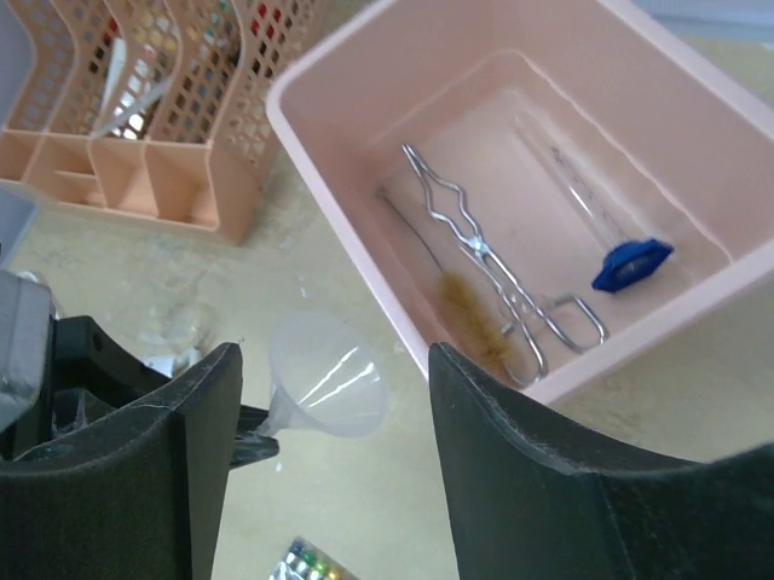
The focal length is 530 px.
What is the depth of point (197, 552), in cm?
10.4
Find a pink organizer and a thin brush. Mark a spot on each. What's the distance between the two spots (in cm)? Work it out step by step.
Pink organizer: at (427, 77), depth ~ 42.8 cm
Thin brush: at (485, 344), depth ~ 40.8 cm
Offset across the image ~ 22.1 cm
Depth offset = 42.8 - 40.8 = 2.0 cm
Distance = sqrt(offset across the image**2 + depth offset**2) = sqrt(22.1**2 + 2.0**2) = 22.2 cm
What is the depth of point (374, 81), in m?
0.408
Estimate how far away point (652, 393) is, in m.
0.359
